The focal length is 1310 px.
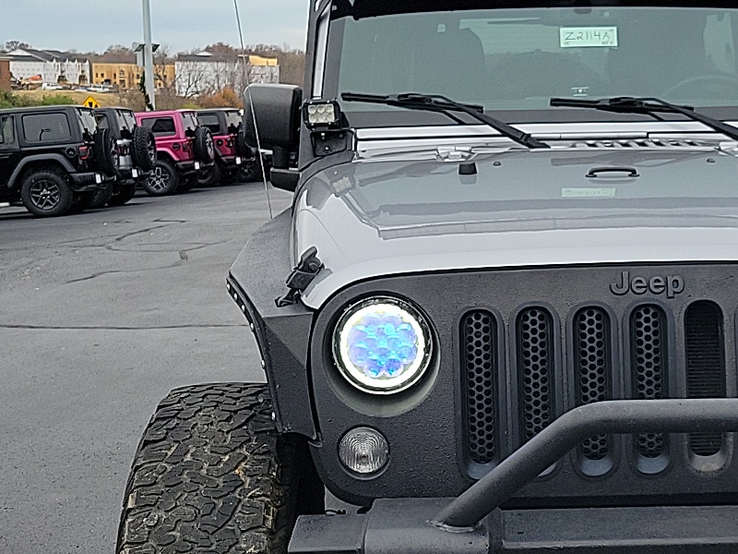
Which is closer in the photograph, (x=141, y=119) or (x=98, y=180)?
(x=98, y=180)

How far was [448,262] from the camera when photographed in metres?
2.52

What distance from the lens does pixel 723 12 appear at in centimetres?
386

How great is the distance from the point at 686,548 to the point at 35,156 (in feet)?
67.5

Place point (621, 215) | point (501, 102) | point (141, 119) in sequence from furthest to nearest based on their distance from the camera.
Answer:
point (141, 119) > point (501, 102) > point (621, 215)

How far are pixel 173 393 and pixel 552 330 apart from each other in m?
1.02

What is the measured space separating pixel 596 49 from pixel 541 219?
4.23ft

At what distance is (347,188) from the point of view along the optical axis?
3.30m

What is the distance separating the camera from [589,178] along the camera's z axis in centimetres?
312

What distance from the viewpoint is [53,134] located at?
2196 cm

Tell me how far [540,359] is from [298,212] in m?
0.99

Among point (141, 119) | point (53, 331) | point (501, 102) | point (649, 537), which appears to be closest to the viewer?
point (649, 537)

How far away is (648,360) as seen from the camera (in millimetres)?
2483

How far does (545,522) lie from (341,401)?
45 centimetres

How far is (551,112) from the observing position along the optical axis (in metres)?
3.73

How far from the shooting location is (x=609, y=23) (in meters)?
3.89

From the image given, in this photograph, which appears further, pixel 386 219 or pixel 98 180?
pixel 98 180

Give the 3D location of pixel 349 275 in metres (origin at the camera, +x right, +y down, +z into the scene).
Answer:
(-0.03, 0.00, 2.55)

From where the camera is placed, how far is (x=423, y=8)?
399cm

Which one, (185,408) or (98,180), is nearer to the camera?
(185,408)

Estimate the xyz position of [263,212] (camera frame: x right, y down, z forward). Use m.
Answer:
(-1.57, -0.96, 20.58)

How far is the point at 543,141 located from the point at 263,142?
3.04ft

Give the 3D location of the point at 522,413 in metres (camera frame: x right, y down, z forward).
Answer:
(0.29, 0.26, 2.49)
